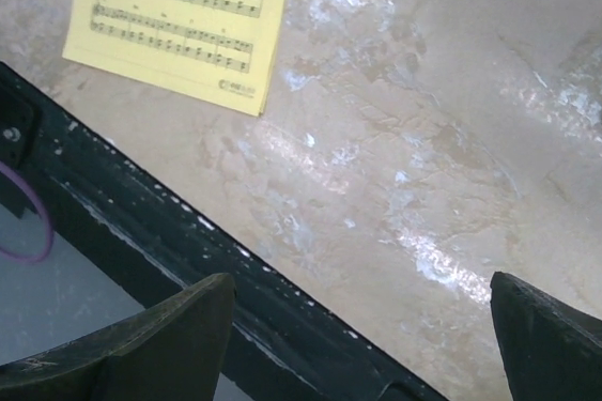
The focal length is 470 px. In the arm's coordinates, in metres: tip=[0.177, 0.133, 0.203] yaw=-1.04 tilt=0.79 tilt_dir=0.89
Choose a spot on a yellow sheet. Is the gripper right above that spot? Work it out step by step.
Yellow sheet: at (173, 28)
Spot straight below the gripper: (452, 242)
Offset right in the image ≈ -0.230 m
Offset up in the image ≈ 0.170 m
Image right, in the arm's axes = (cos(yaw), sin(yaw)) = (cos(-1.04), sin(-1.04)) = (0.506, -0.862)
Image up, in the arm's axes = (-sin(yaw), cos(yaw)) = (0.862, 0.506)
Move = offset right · image right + offset up · image up = -0.230 · (0.506, -0.862) + 0.170 · (0.862, 0.506) = (0.030, 0.284) m
New position = tip + move = (0.177, 0.133) + (0.030, 0.284) = (0.207, 0.417) m
Length of the move = √(0.030² + 0.284²) = 0.286 m
Lined up (within 0.02 m)? 0.286 ≥ 0.02, so no
